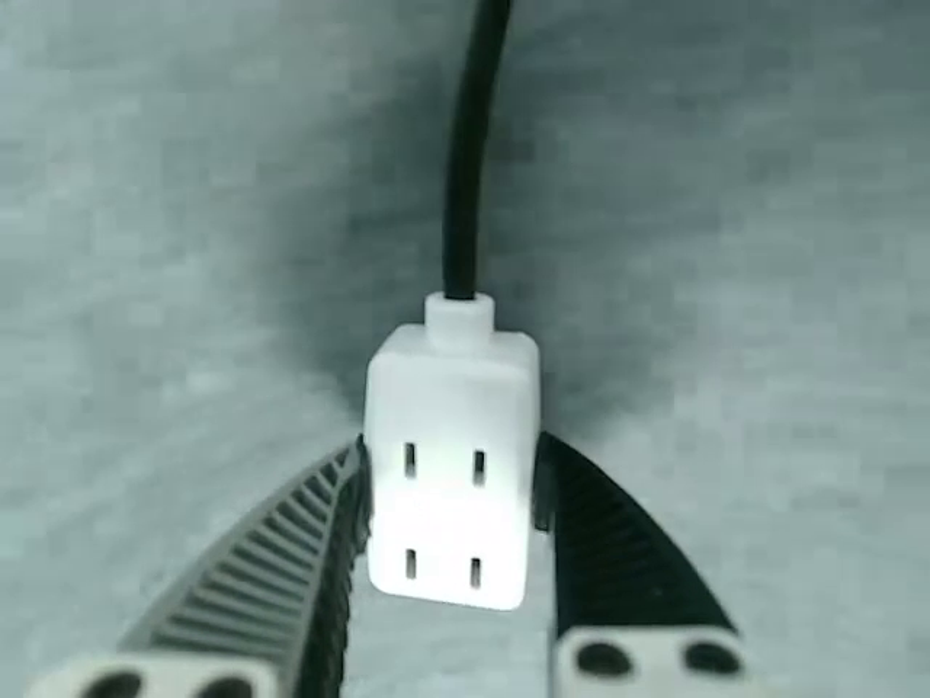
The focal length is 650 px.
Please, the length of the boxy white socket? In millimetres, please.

58

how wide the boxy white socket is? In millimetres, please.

31

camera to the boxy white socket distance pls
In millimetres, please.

113

